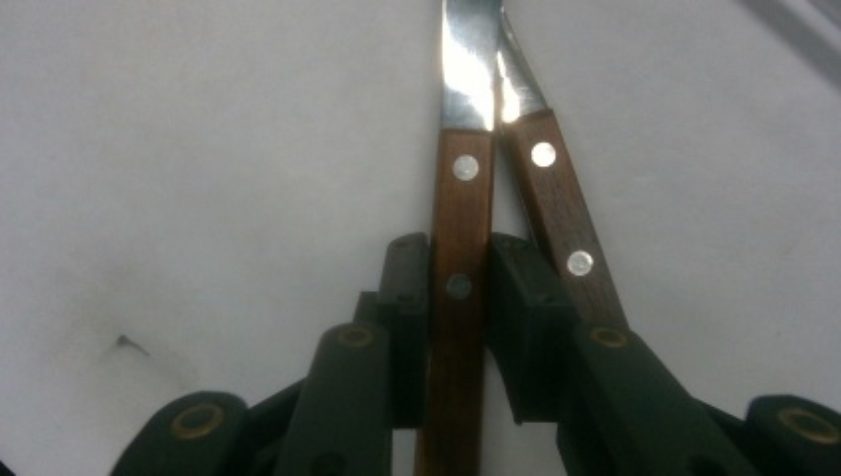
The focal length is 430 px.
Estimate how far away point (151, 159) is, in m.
0.113
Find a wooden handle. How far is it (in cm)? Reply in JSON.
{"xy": [548, 181], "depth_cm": 8.7}
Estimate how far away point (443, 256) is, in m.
0.086
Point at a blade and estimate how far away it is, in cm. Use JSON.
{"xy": [469, 38], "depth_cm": 9.1}
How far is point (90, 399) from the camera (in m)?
0.114
